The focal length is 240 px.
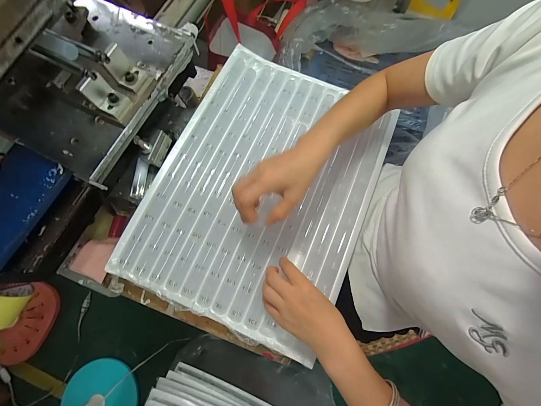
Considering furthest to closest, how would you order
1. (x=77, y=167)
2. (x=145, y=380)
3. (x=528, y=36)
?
(x=145, y=380) > (x=77, y=167) > (x=528, y=36)

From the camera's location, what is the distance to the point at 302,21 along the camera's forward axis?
70.4cm

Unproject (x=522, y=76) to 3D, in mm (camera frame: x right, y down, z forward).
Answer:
(196, -99, 186)

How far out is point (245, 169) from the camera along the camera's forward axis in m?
0.411

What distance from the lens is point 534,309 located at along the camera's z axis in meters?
0.142

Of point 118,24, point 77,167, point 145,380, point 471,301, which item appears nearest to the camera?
point 471,301

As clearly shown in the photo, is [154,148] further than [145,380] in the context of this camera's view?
No

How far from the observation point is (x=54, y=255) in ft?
1.209

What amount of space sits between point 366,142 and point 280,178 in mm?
234

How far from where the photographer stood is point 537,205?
5.91 inches

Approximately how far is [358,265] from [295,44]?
0.610 meters

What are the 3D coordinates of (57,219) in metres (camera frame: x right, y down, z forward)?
(-0.313, 0.024, 0.352)

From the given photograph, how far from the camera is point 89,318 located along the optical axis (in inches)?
38.24

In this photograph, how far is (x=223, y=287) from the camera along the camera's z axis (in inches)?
14.24

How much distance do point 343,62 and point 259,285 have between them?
80.6 centimetres

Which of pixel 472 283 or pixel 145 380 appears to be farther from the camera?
pixel 145 380

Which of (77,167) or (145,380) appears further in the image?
(145,380)

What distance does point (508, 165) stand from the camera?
16.9cm

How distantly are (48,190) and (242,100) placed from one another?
325 mm

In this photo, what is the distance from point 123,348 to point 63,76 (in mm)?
1031

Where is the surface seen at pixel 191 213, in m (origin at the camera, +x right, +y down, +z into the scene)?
(-0.128, 0.016, 0.388)

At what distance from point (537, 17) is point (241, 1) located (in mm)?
855

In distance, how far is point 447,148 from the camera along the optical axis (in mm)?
212
